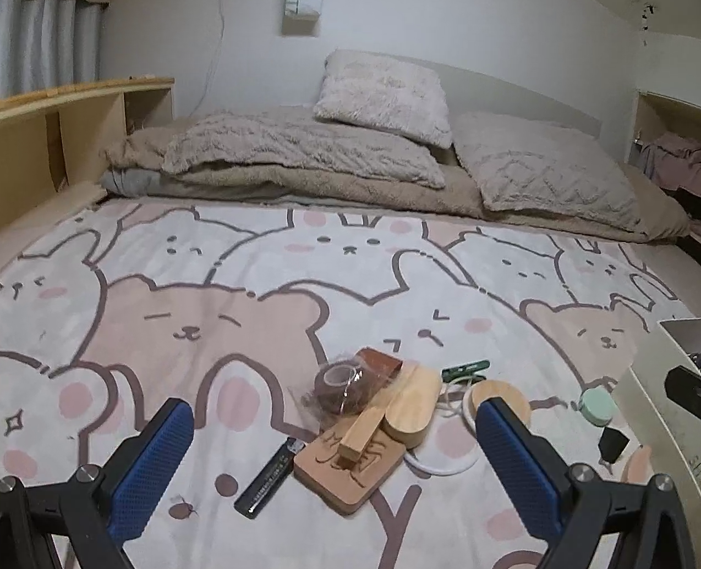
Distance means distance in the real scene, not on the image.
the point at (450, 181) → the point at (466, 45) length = 62.4 cm
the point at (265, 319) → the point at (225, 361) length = 8.4 cm
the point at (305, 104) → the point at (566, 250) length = 90.8 cm
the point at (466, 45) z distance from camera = 92.9 cm
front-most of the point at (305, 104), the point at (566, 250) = the point at (566, 250)
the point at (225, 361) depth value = 32.9 cm
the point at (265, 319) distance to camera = 39.8 cm
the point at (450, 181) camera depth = 80.1 cm
